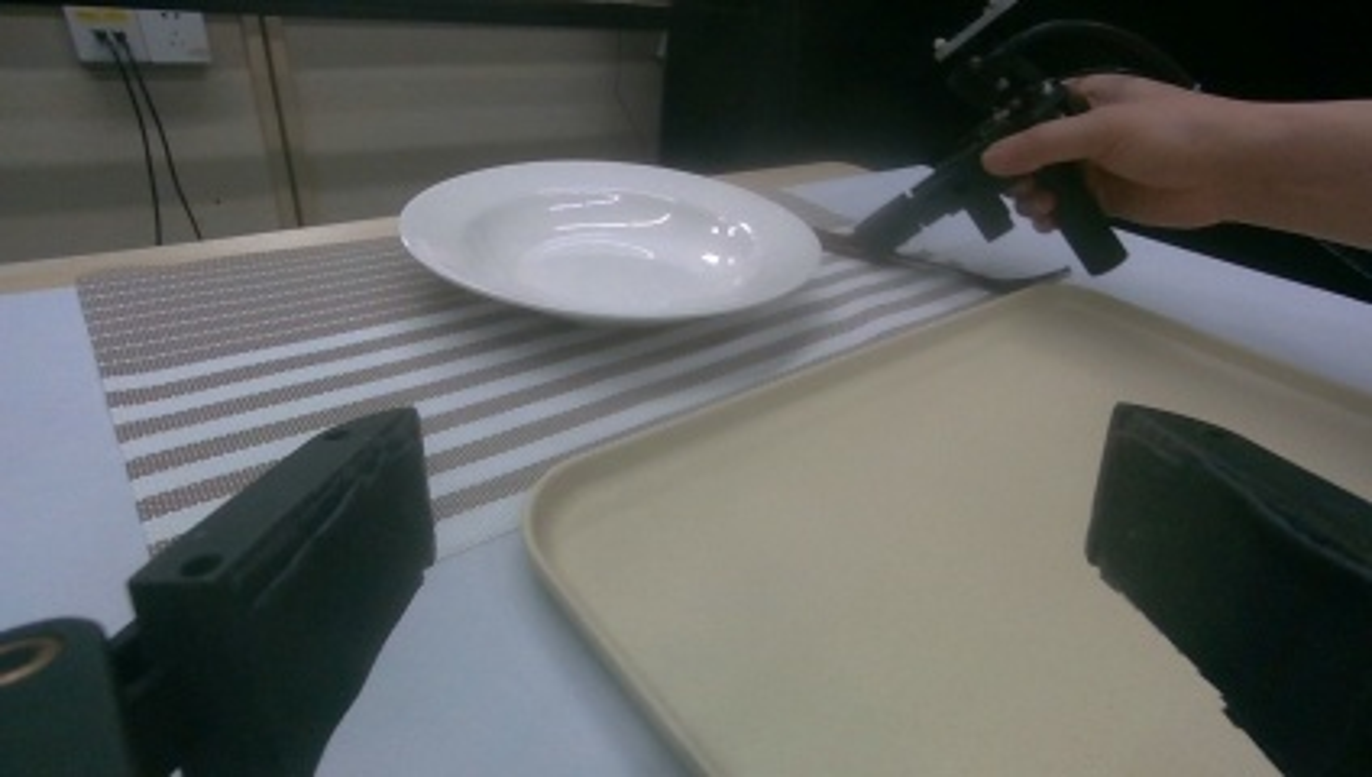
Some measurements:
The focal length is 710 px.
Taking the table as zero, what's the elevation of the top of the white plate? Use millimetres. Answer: Its top is 34 millimeters up.
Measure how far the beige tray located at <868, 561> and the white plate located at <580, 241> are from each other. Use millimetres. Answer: Straight line: 265 millimeters.
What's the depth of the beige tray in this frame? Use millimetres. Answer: That's 224 millimeters.
